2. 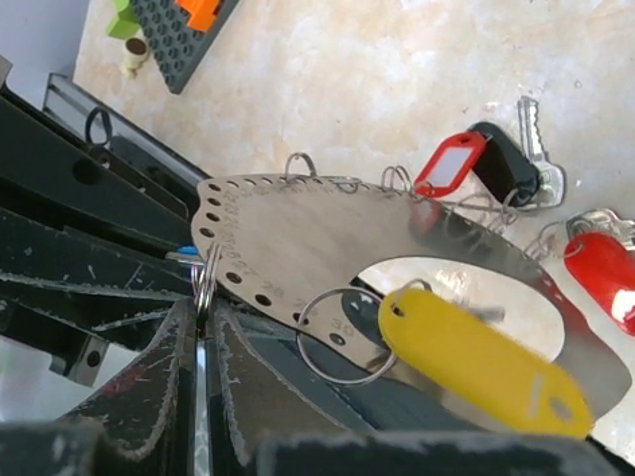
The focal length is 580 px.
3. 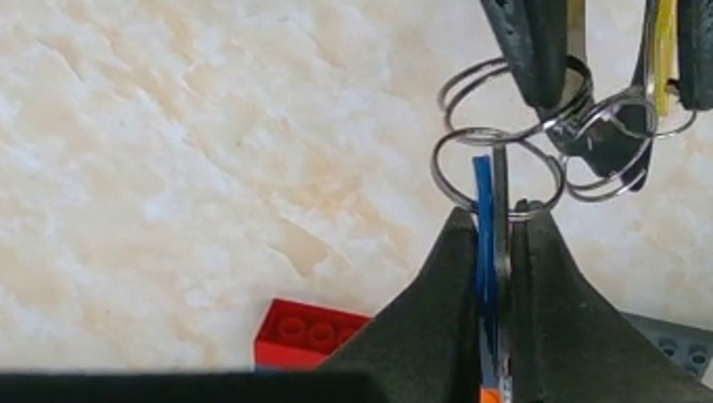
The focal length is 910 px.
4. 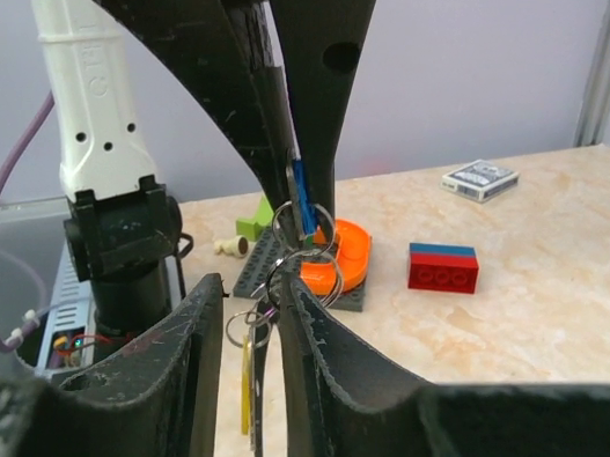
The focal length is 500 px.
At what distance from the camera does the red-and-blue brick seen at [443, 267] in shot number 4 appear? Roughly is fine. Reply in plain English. The red-and-blue brick seen at [443, 267] in shot number 4 sits about 50 cm away.
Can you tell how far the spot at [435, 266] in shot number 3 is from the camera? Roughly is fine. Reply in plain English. About 12 cm.
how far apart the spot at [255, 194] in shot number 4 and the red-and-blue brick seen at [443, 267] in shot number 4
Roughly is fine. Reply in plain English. My estimate is 30 cm.
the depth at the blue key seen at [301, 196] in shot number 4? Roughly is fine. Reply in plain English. 14 cm, roughly.
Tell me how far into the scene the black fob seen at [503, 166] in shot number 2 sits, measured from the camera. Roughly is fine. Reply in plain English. Close to 28 cm.
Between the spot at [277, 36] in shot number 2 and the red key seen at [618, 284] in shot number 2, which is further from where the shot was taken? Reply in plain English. The spot at [277, 36] in shot number 2, I'd say.
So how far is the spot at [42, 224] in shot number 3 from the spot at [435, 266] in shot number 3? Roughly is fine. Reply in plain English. Just about 44 cm.
